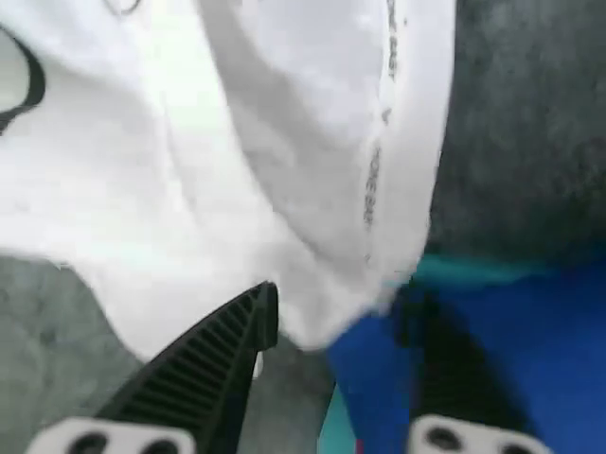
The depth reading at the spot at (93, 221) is 16.4cm.
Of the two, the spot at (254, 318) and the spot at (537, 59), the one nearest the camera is the spot at (254, 318).
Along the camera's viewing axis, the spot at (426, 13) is 13.8cm out.
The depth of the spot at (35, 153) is 15.3cm.
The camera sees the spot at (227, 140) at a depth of 15.3cm.
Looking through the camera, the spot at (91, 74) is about 14.3cm away.
